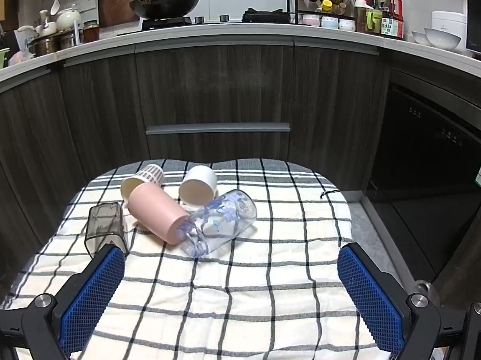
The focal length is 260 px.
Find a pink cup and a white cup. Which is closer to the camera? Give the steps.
Pink cup: pixel (151, 206), depth: about 40.8 cm
White cup: pixel (197, 187), depth: about 47.0 cm
Depths: 40.8 < 47.0
Closer: pink cup
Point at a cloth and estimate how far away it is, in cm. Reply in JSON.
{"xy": [253, 333], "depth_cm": 27.4}
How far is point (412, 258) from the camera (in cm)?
71.3
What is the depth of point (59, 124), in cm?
93.7
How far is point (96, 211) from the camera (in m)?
0.41
